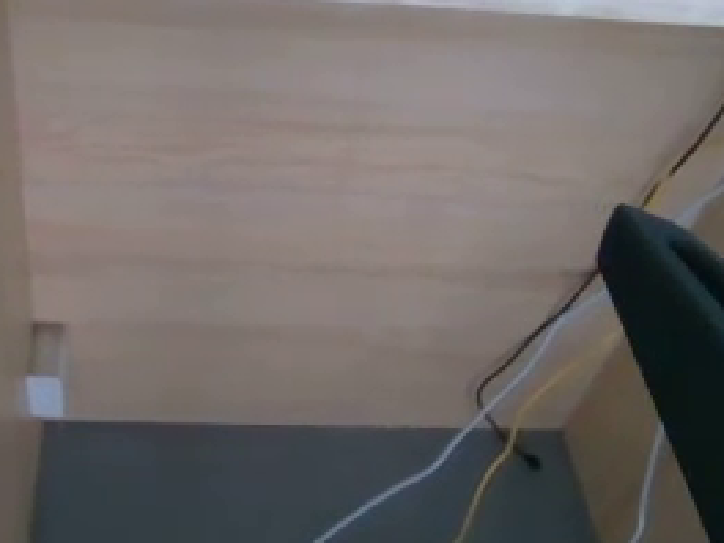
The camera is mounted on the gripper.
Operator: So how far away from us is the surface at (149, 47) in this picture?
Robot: ~79.4 centimeters
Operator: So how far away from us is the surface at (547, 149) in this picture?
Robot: ~96.5 centimeters
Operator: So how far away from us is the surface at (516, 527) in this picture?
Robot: ~122.5 centimeters
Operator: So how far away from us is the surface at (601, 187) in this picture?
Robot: ~101.6 centimeters
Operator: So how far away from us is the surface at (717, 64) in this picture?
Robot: ~92.3 centimeters
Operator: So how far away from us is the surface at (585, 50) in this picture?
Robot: ~88.6 centimeters
